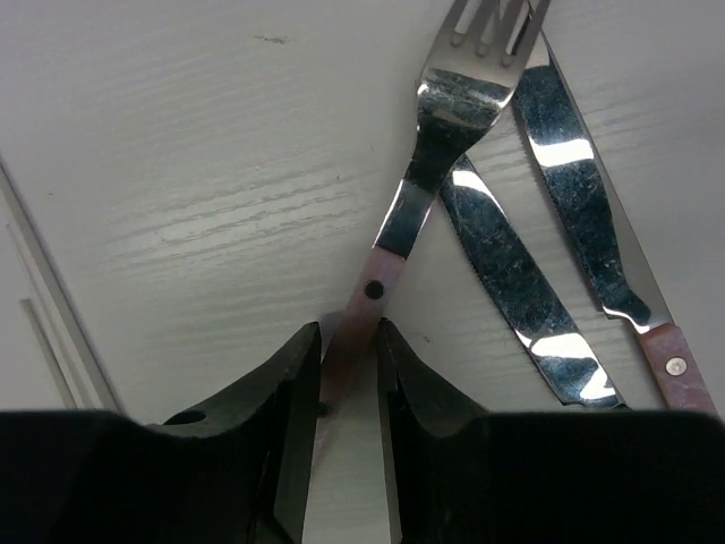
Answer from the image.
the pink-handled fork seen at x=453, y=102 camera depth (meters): 0.130
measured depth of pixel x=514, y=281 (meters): 0.142
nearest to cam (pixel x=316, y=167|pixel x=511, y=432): pixel x=511, y=432
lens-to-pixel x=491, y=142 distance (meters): 0.138
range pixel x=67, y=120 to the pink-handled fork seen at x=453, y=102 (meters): 0.129
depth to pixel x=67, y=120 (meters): 0.151
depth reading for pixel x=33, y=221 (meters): 0.158
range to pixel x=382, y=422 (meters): 0.144
